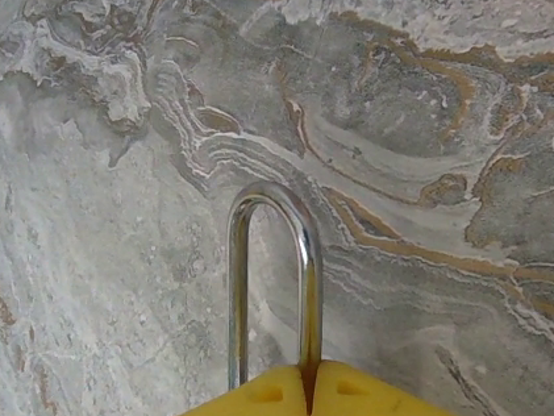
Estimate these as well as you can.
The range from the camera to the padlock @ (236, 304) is 4.9 in.
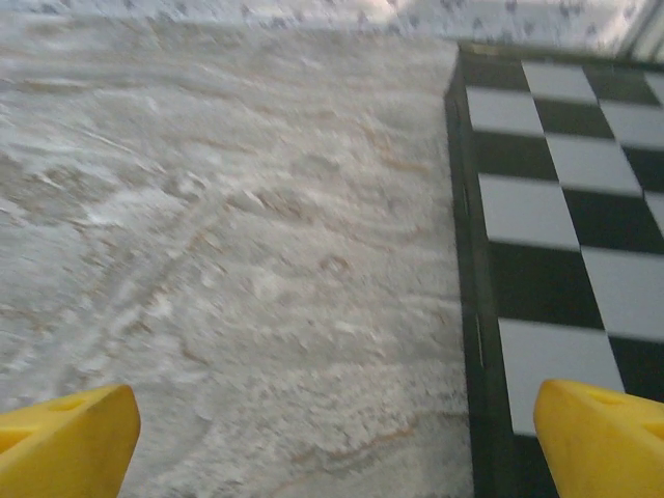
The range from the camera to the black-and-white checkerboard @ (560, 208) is 7.4 in.
